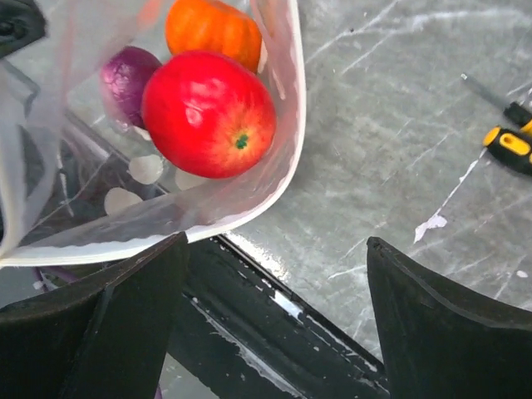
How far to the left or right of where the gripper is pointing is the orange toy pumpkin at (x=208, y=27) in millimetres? left 57 mm
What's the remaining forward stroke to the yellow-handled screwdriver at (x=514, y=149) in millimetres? 127 mm
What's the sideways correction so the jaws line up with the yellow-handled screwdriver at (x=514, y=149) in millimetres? right 180 mm
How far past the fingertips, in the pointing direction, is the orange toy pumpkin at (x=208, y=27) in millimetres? 194 mm
